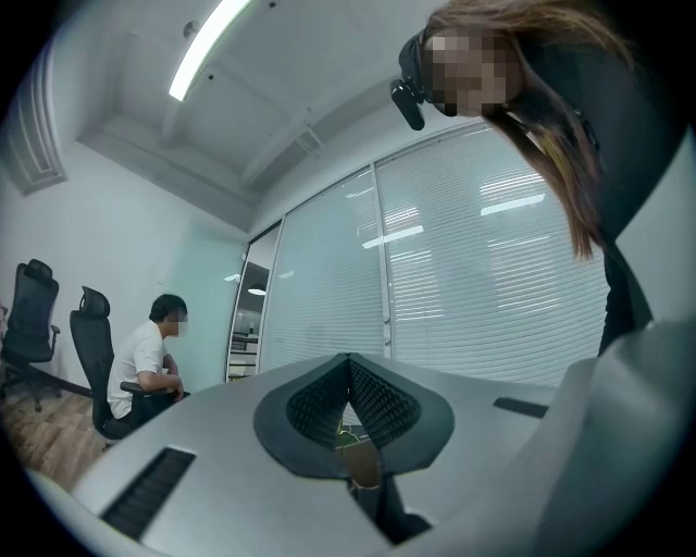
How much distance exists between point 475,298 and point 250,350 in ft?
9.056

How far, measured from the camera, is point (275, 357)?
1.091m

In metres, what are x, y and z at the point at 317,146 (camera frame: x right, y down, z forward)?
(-0.443, -1.846, 1.986)

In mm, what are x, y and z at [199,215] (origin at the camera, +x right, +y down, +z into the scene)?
(-1946, -771, 1652)

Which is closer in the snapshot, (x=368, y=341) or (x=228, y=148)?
(x=368, y=341)

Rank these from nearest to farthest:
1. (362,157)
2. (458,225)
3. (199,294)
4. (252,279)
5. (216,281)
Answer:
1. (458,225)
2. (362,157)
3. (199,294)
4. (216,281)
5. (252,279)

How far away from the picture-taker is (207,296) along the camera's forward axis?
1.644 metres

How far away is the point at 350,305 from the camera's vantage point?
0.884 metres

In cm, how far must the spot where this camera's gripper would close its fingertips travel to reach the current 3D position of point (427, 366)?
66.3

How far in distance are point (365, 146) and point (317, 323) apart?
1615mm

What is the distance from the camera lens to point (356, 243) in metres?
1.005

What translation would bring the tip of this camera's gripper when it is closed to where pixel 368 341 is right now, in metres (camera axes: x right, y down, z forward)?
(0.091, 0.271, 0.652)

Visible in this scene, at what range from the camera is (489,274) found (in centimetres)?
56.0

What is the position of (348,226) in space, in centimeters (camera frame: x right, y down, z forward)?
(0.5, -32.7, 109.3)

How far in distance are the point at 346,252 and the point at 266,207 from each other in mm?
1928

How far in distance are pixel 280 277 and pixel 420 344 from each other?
3.901ft

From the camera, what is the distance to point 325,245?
116.4 centimetres

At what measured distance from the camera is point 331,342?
877 millimetres

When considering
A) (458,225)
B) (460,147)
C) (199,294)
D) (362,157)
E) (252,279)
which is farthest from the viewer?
(252,279)

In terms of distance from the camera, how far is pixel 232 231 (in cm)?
202.8

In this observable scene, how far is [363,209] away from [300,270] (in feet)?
2.125

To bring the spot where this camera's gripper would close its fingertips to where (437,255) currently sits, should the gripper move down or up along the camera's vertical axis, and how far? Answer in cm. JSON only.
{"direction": "up", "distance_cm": 14.5}

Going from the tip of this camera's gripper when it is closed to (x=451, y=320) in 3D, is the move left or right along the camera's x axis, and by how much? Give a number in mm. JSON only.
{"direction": "right", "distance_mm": 421}

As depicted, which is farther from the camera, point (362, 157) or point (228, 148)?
point (228, 148)

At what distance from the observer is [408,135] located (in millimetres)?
1066

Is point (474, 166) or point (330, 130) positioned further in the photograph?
point (330, 130)

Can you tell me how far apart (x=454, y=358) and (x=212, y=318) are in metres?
2.375
